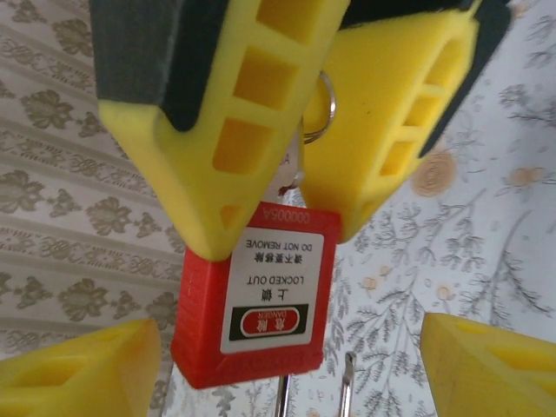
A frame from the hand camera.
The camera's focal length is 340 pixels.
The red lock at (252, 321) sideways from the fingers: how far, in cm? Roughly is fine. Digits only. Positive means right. -1
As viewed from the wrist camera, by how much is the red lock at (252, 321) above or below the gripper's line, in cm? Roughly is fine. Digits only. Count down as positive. -1
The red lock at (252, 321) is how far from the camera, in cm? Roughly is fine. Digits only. 8
